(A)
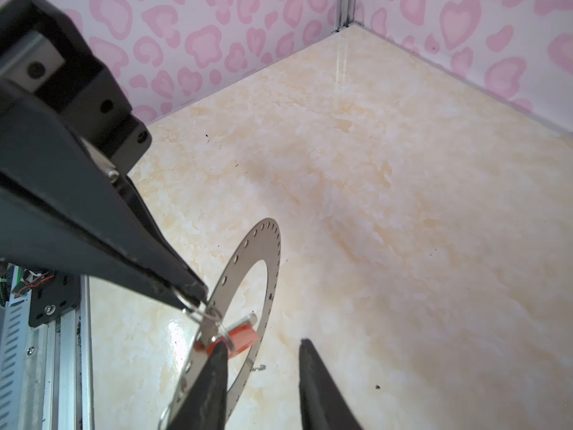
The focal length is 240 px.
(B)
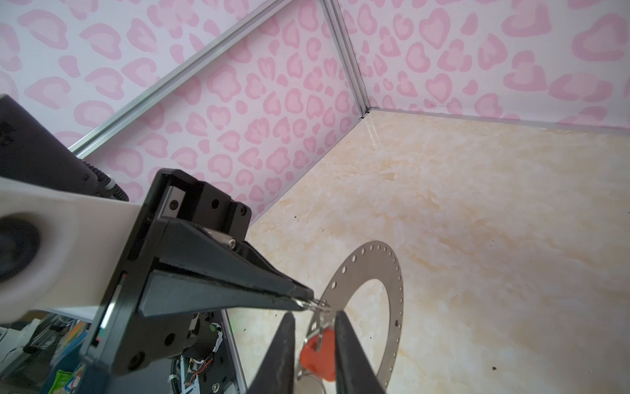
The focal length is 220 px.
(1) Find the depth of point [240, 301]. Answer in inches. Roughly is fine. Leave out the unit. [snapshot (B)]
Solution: 4
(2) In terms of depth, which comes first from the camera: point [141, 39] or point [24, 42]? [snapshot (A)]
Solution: point [24, 42]
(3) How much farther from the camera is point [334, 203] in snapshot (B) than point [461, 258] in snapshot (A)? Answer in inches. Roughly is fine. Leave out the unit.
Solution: 10
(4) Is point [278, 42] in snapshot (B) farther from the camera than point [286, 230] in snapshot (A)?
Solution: Yep
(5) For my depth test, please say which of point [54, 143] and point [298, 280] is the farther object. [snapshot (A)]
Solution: point [298, 280]
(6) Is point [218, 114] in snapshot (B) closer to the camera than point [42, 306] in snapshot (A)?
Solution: Nope
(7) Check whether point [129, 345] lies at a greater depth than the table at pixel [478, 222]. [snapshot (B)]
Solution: Nope
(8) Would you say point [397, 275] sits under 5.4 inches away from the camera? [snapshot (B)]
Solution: Nope
